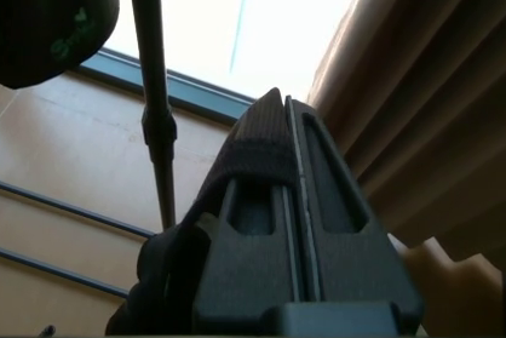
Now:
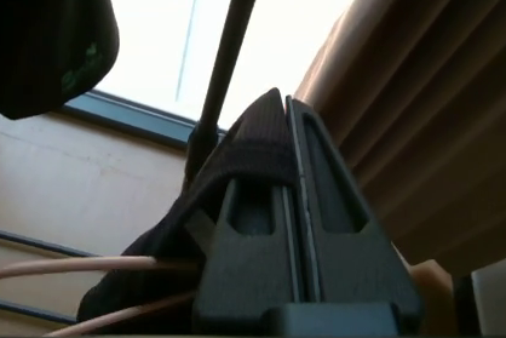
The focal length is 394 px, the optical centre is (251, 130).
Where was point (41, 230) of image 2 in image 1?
[73, 194]
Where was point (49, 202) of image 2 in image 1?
[80, 167]
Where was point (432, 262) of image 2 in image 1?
[480, 257]
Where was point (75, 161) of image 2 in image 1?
[108, 127]
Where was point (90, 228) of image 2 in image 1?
[119, 194]
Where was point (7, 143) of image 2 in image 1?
[43, 106]
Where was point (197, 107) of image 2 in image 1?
[233, 74]
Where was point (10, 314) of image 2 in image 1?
[41, 272]
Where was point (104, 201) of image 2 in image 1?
[134, 168]
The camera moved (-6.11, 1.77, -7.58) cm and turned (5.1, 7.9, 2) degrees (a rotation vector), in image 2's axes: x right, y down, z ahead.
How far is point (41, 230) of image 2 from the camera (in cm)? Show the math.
Same point in image 1: (73, 194)
Lens distortion: small
Corrected for the turn = (73, 194) rotated by (-5.1, -7.9, -2) degrees = (1, 245)
Shift in x = 1 - 41 = -40 px
Pixels from centre = 1 - 251 = -250 px
Depth = (focal length · move right - pixels from centre · move ahead) / shift = (394 · (-6.11) - (-250) · (-7.58)) / (-40) = (-2407.34 - 1895) / (-40) = -4302.34 / (-40) = 107.6 cm
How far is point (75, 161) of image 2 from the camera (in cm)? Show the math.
Same point in image 1: (108, 127)
Lens distortion: small
Corrected for the turn = (108, 127) rotated by (-5.1, -7.9, -2) degrees = (43, 169)
Shift in x = 43 - 75 = -32 px
Pixels from centre = 43 - 251 = -208 px
Depth = (focal length · move right - pixels from centre · move ahead) / shift = (394 · (-6.11) - (-208) · (-7.58)) / (-32) = (-2407.34 - 1576.64) / (-32) = -3983.98 / (-32) = 124.5 cm
